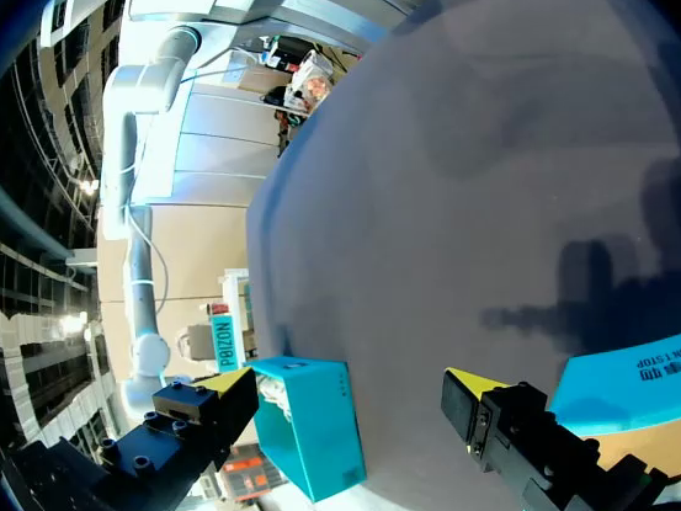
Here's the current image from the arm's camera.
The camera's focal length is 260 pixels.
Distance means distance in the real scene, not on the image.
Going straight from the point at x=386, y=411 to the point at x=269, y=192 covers 79 centimeters.
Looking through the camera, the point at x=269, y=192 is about 90 centimeters away.
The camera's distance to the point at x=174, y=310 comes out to 190 centimeters.
